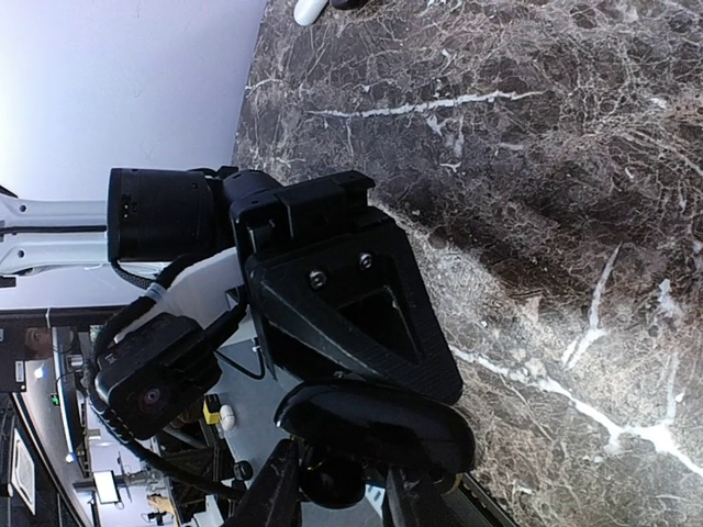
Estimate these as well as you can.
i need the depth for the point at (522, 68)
188 mm
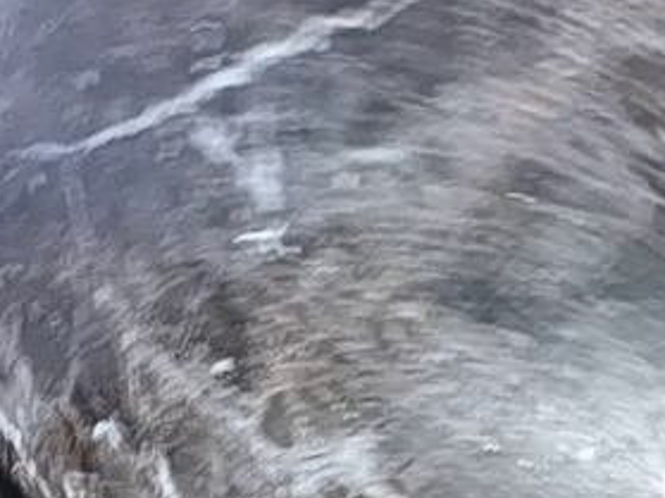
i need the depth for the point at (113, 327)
298 mm
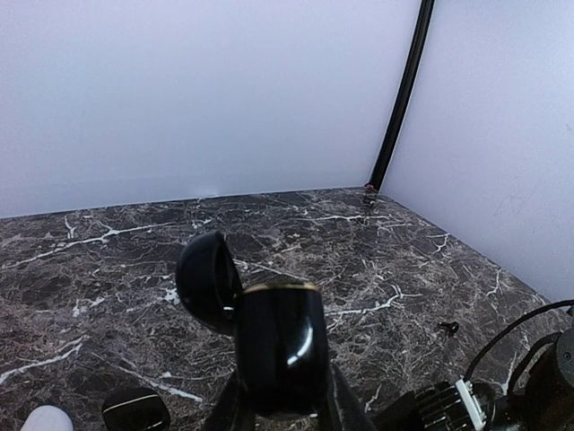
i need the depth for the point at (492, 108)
656 mm
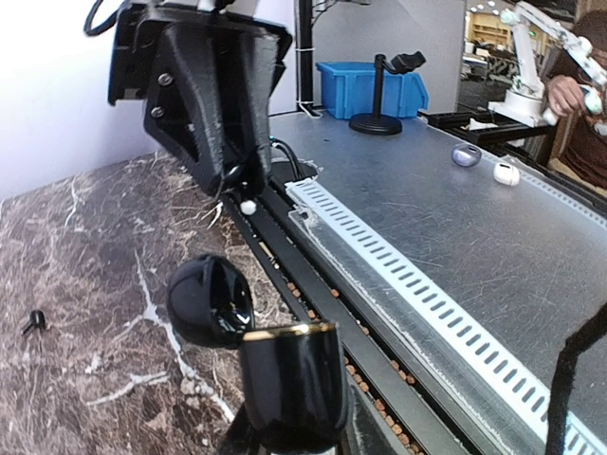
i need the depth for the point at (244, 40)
139 mm
